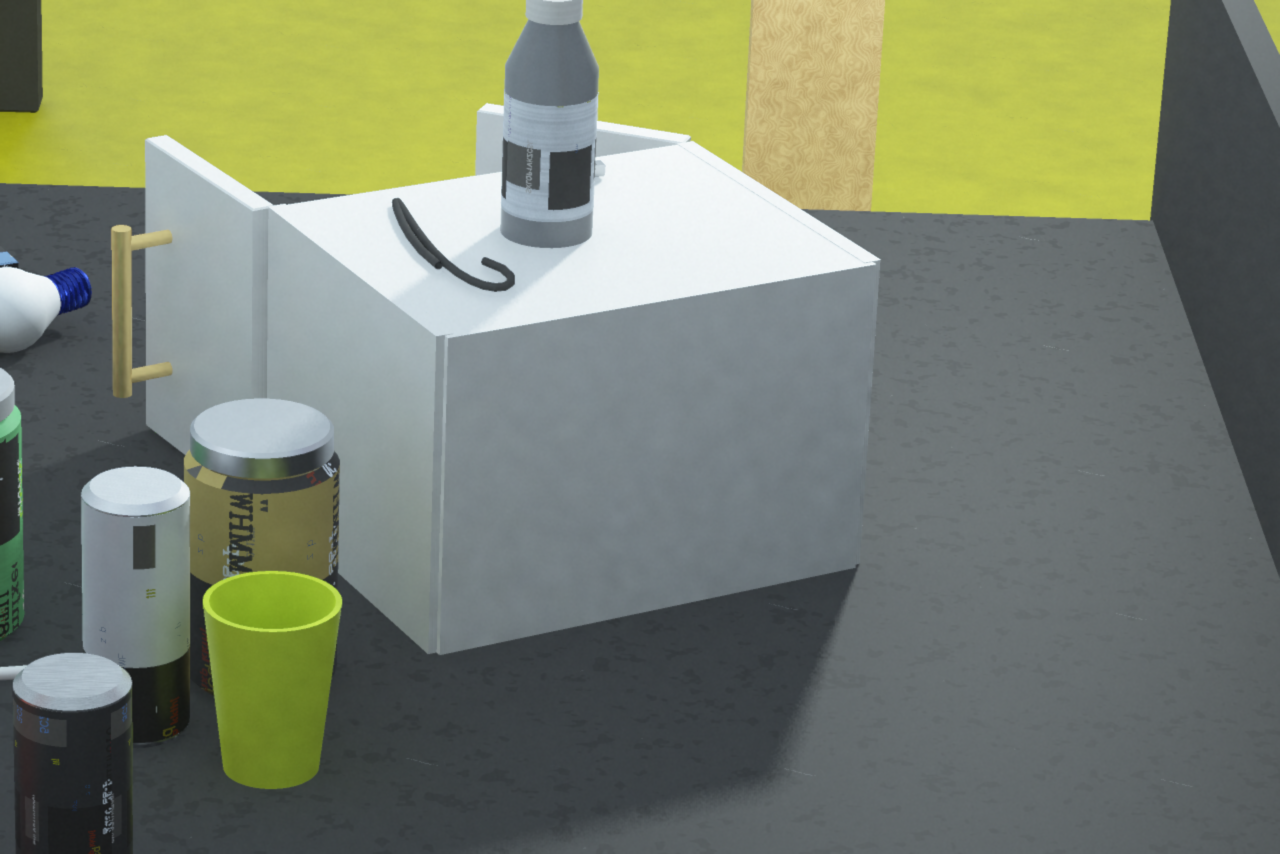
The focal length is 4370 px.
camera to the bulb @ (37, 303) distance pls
262 centimetres

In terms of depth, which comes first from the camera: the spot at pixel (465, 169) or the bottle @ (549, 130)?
the bottle @ (549, 130)

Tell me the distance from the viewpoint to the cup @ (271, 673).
211 centimetres

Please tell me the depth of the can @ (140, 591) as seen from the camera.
214 centimetres

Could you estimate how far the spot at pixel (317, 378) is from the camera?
236 centimetres

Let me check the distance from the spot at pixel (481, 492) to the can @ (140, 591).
21 centimetres

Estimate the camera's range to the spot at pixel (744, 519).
236 centimetres

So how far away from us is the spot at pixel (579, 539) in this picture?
231 centimetres

